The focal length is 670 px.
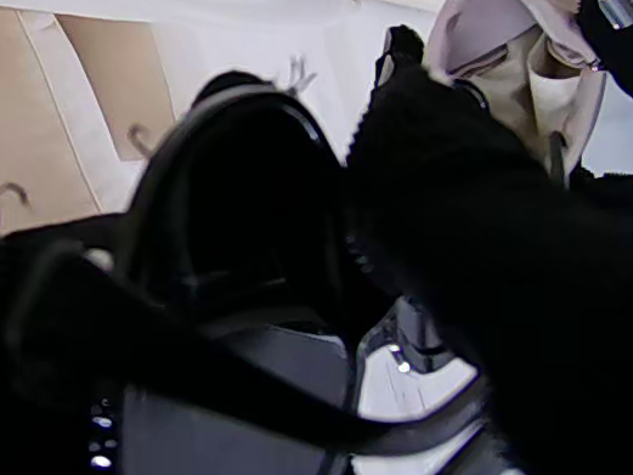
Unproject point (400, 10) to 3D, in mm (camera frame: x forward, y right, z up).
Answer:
(843, 99, 283)

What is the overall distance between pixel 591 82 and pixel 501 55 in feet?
0.093

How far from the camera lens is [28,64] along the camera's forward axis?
43.4 cm

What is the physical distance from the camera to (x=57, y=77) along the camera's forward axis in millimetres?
451

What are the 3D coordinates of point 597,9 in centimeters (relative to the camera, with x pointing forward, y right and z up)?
(21.5, 8.1, 6.9)

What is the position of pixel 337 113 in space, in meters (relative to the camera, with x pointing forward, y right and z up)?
(0.714, 0.018, 0.132)

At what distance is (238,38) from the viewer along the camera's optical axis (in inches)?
24.18

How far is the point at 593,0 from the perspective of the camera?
0.214 metres

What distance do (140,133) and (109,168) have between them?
4.4cm

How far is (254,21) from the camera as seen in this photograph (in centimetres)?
63.6

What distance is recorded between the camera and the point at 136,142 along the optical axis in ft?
1.659

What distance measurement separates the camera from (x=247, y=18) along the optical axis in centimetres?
62.6

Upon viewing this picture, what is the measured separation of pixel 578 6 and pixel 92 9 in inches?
14.95

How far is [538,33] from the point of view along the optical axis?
0.233 metres

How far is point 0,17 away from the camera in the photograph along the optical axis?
1.380 ft
